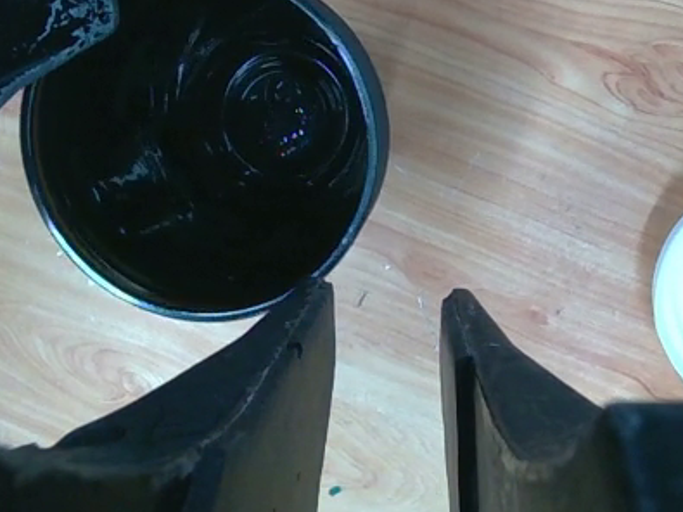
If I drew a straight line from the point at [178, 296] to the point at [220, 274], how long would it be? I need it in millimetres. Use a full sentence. The distance of the point at [178, 296] from the point at [220, 274] is about 14mm.
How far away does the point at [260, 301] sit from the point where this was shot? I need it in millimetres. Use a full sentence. The point at [260, 301] is at a depth of 191mm.
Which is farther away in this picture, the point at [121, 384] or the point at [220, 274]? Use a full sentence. Of the point at [121, 384] and the point at [220, 274], the more remote from the camera is the point at [121, 384].
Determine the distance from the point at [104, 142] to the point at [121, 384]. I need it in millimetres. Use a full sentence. The distance of the point at [104, 142] from the point at [121, 384] is about 166mm.
